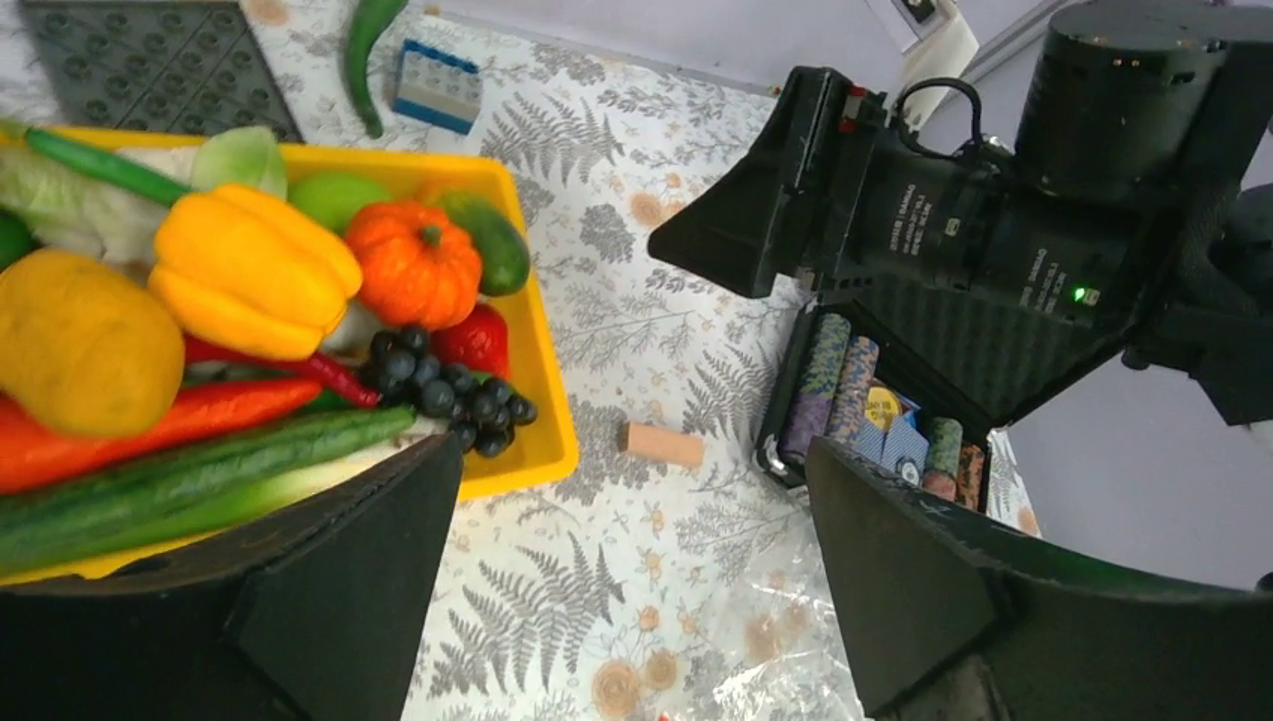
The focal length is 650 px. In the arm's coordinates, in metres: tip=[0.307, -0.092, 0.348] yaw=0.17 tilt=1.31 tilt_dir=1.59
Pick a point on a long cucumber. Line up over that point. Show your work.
Long cucumber: pixel (77, 518)
Spot straight below the gripper: (374, 568)
Offset right in the picture ≈ -0.141 m
Offset up in the picture ≈ 0.005 m
Picture right, in the arm's axes = (cos(yaw), sin(yaw)) = (cos(0.17), sin(0.17)) = (0.986, 0.169)
Picture up, in the arm's axes = (-sin(yaw), cos(yaw)) = (-0.169, 0.986)
Move = offset right × picture right + offset up × picture up = -0.141 × (0.986, 0.169) + 0.005 × (-0.169, 0.986) = (-0.140, -0.019) m
Goal = tip + move = (0.307, -0.092) + (-0.140, -0.019) = (0.167, -0.111) m
Distance to move = √((-0.140)² + (-0.019)²) = 0.141 m
Lined up already (within 0.02 m)? 0.141 ≥ 0.02, so no
